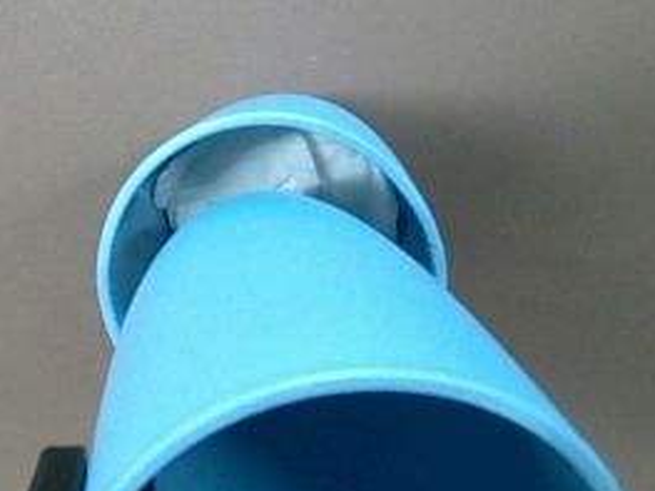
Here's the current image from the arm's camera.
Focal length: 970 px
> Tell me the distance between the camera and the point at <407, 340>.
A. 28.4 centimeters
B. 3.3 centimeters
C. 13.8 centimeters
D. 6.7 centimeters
C. 13.8 centimeters
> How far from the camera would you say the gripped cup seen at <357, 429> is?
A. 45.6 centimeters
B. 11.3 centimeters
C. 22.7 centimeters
C. 22.7 centimeters
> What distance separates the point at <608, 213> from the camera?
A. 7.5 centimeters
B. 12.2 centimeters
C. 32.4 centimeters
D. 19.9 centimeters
C. 32.4 centimeters
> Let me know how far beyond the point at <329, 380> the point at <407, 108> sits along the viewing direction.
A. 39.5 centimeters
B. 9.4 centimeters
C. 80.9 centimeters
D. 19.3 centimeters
D. 19.3 centimeters
